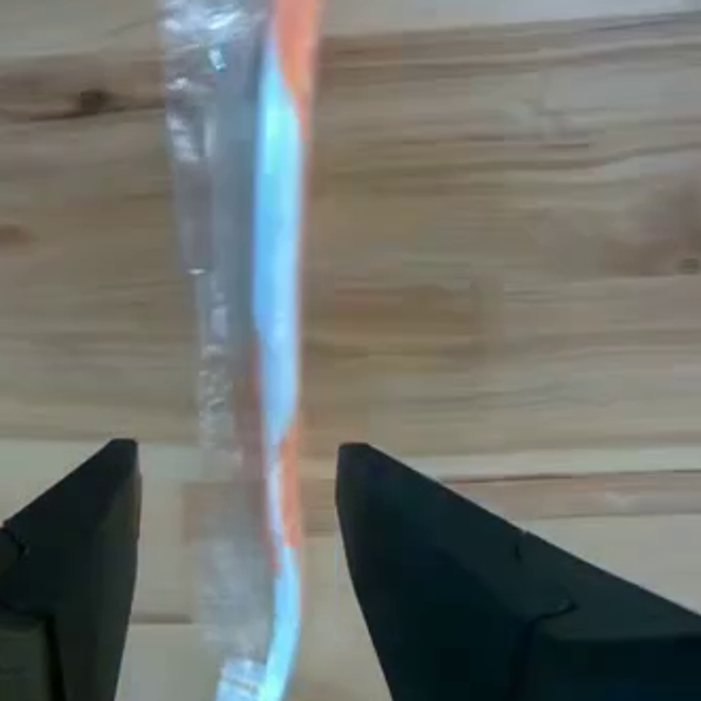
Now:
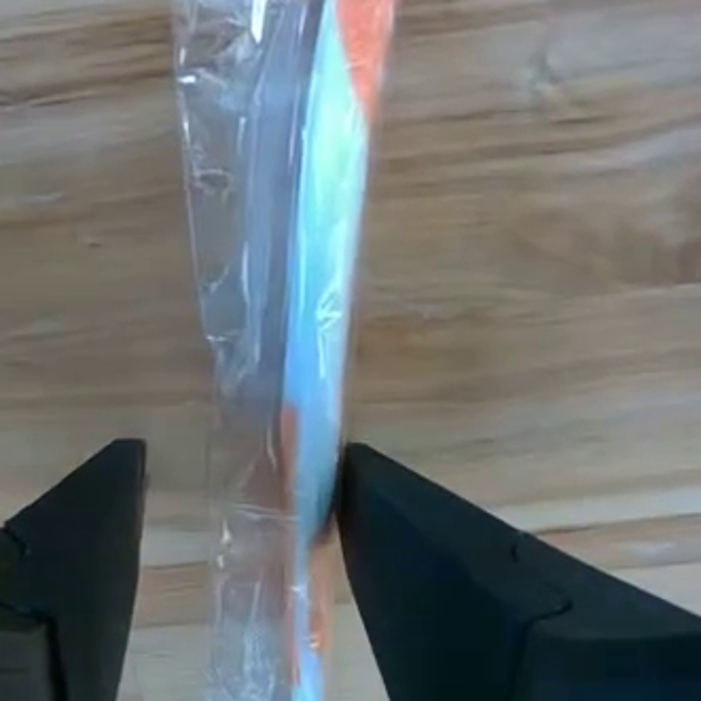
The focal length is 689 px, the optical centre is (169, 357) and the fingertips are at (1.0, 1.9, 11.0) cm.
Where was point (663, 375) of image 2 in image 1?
[631, 349]
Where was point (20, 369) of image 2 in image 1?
[139, 308]
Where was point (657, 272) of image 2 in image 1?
[624, 265]
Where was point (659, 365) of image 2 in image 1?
[628, 340]
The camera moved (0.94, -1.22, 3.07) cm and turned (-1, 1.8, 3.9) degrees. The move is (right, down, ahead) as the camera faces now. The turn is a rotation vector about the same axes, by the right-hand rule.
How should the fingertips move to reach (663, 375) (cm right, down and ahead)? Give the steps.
Match in image 1: (631, 349)
Lens distortion: small
Corrected for the turn = (631, 349) rotated by (1, -1.8, -3.9) degrees = (599, 307)
Disparity in y = 307 - 375 = -68 px
Pixels from centre = 307 - 357 = -50 px
Depth = (focal length · move down - pixels from centre · move ahead) / disparity = (689 · (-1.22) - (-50) · 3.07) / (-68) = (-840.58 - (-153.5)) / (-68) = -687.08 / (-68) = 10.1 cm
Right of the camera ≈ 7.4 cm
Down from the camera ≈ 0.3 cm
Offset = (right, down, depth) - fingertips = (7.4, 0.3, 10.1) - (1.0, 1.9, 11.0) = (6.4, -1.6, -0.9) cm
Between the fingers? no
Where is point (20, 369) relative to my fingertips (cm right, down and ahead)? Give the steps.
Match in image 1: (139, 308)
Lens distortion: small
Corrected for the turn = (139, 308) rotated by (1, -1.8, -3.9) degrees = (114, 299)
Disparity in x = 114 - 20 = 94 px
Pixels from centre = 114 - 169 = -55 px
Depth = (focal length · move right - pixels from centre · move ahead) / disparity = (689 · 0.94 - (-55) · 3.07) / 94 = (647.66 - (-168.85)) / 94 = 816.51 / 94 = 8.7 cm
Right of the camera = (x - centre x) · depth / focal length = (20 - 169) · 8.7 / 689 = -1.9 cm
Down from the camera = (y - centre y) · depth / focal length = (369 - 357) · 8.7 / 689 = 0.2 cm
Offset = (right, down, depth) - fingertips = (-1.9, 0.2, 8.7) - (1.0, 1.9, 11.0) = (-2.9, -1.7, -2.3) cm
Between the fingers? no
